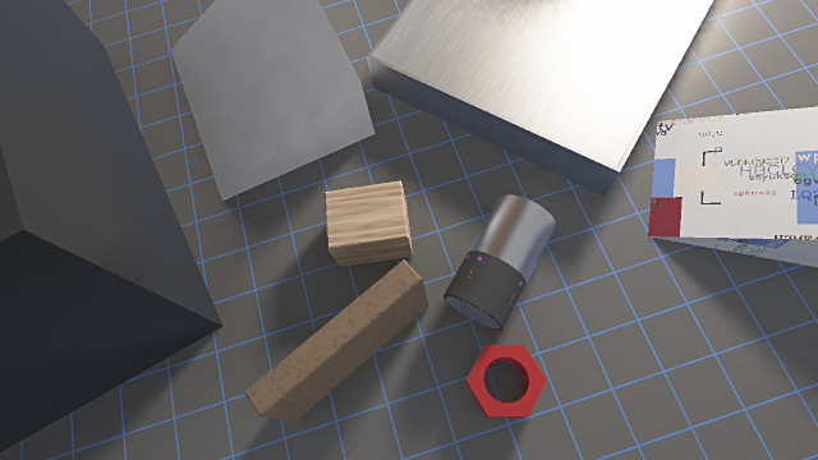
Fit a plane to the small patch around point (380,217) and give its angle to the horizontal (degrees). 0
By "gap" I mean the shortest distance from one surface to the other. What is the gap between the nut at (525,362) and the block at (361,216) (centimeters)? 6.3
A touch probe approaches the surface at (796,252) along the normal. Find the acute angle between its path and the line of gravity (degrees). 90
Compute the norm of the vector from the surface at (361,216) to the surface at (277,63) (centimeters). 11.2
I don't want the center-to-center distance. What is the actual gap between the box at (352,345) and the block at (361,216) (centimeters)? 1.9
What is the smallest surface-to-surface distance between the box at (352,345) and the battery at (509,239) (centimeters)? 0.8
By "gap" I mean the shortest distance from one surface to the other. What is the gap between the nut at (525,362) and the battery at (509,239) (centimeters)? 0.8
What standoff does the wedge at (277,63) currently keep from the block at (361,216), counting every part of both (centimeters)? 4.0
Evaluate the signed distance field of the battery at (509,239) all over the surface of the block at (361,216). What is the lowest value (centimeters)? 2.8
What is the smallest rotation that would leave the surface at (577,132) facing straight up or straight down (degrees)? 0
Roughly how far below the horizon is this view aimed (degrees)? 67
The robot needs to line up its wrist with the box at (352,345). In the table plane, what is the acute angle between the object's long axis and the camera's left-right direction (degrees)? 40
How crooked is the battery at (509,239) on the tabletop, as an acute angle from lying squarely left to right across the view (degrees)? 59
